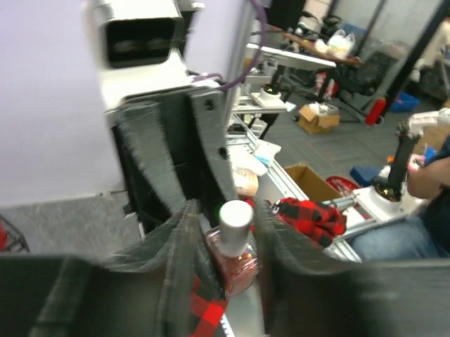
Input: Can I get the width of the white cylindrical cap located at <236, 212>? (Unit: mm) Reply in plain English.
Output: The span of the white cylindrical cap located at <236, 212> from edge to edge is 15 mm.
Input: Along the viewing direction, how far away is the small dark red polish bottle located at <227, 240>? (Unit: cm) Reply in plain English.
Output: The small dark red polish bottle located at <227, 240> has a depth from the camera of 14 cm.
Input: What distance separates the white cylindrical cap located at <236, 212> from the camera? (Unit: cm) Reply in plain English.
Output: The estimated depth of the white cylindrical cap located at <236, 212> from the camera is 13 cm.
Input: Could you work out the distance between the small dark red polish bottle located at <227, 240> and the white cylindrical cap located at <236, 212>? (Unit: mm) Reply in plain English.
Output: A string stretched from the small dark red polish bottle located at <227, 240> to the white cylindrical cap located at <236, 212> would measure 17 mm.
